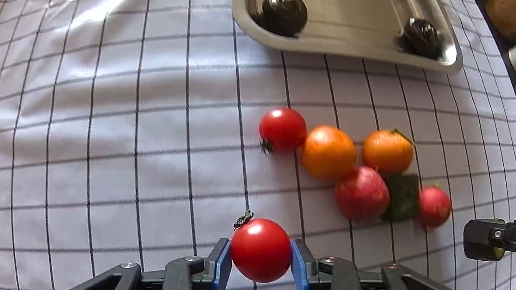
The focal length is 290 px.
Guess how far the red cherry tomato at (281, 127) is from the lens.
20.2 centimetres
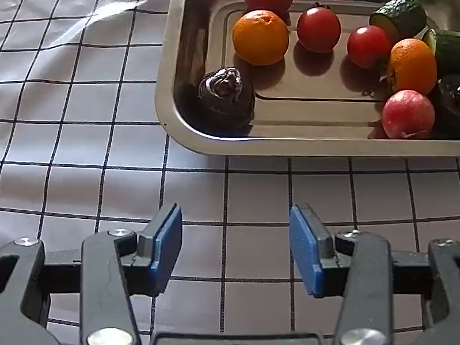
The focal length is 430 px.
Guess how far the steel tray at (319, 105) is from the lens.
30.5 centimetres
